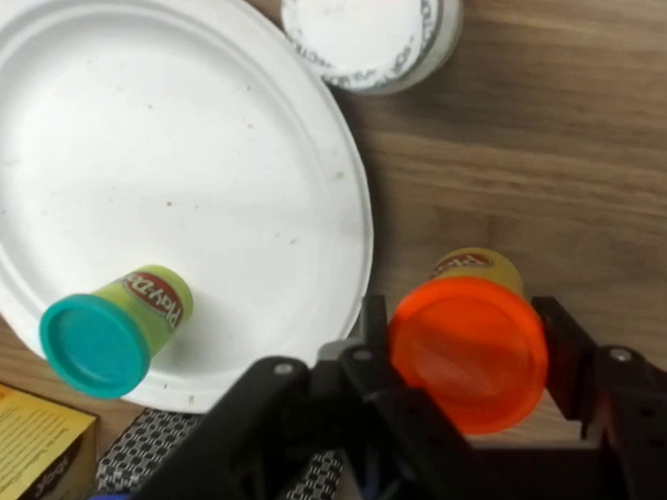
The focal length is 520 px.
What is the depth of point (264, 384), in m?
0.111
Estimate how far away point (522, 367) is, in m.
0.151
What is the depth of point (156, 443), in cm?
26.5
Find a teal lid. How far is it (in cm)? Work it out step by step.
Location: (116, 331)
Opposite edges: (53, 304), (135, 386)
Size in the image = √((135 - 53)² + (386 - 304)²) = 116 px
Actual size ≈ 4.9 cm
Depth = focal length · actual size / size in the image = 520 · 4.9 / 116 = 22.0 cm
